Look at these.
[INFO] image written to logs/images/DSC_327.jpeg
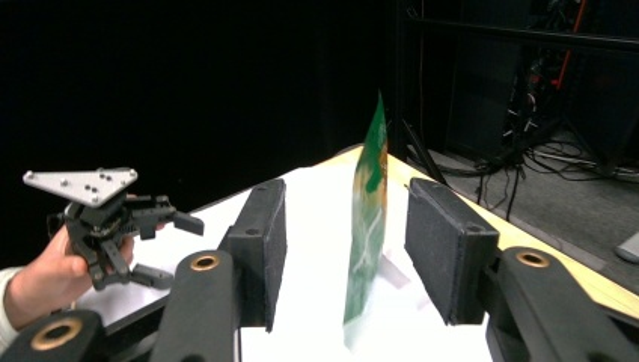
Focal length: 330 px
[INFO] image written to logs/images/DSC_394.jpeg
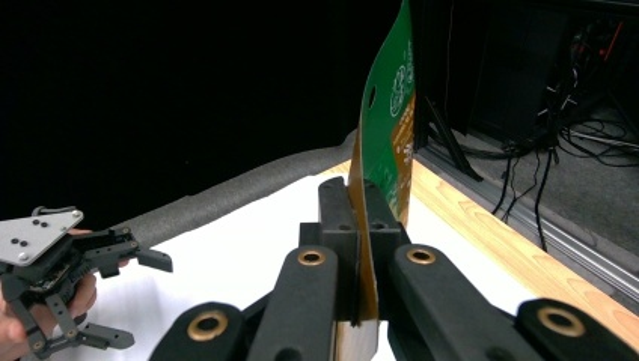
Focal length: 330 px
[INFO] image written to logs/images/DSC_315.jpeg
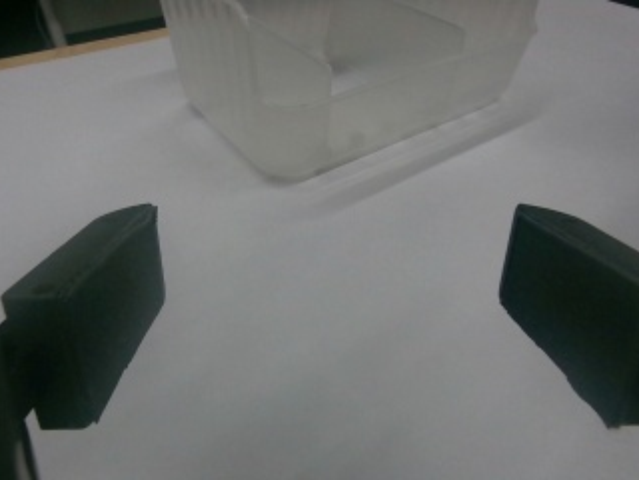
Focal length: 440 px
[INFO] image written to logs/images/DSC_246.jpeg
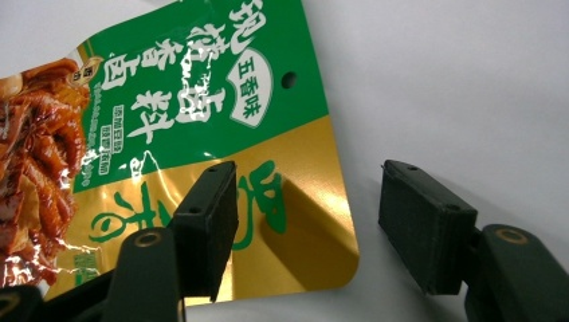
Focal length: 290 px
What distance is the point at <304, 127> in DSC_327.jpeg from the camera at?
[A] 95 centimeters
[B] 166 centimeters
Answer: [B]
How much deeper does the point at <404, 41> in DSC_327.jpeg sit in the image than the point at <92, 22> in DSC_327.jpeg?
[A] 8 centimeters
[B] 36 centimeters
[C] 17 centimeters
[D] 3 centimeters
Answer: [B]
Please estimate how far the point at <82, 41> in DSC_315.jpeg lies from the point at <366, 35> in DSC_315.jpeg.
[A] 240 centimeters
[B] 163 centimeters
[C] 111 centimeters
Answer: [B]
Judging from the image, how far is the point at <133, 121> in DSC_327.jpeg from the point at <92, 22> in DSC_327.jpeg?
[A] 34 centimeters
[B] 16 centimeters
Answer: [A]
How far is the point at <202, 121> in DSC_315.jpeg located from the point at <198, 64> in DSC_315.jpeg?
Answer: 5 centimeters
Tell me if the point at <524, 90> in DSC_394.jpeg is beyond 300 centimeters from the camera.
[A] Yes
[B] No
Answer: [B]
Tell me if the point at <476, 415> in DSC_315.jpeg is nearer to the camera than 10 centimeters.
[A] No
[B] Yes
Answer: [A]
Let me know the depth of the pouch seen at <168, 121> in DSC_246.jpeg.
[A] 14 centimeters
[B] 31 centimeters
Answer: [A]
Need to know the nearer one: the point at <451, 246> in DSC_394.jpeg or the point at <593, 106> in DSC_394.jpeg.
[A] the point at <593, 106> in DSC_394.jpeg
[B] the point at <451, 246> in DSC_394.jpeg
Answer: [B]
